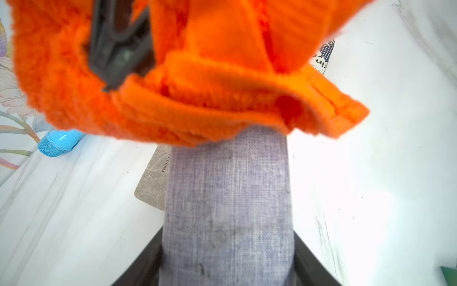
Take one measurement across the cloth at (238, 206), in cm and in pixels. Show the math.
Physical size ~ 5.4 cm
Edges: (165, 206), (291, 206)
Apparent size = 291 - 165 = 126 px
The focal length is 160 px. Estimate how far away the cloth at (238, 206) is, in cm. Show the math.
Distance = focal length * physical size / apparent size = 160 * 5.4 / 126 = 6.9 cm
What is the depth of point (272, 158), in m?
0.07
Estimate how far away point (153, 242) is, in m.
0.08
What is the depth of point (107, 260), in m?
0.24
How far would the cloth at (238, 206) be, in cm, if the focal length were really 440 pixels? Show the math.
Distance = focal length * physical size / apparent size = 440 * 5.4 / 126 = 18.9 cm
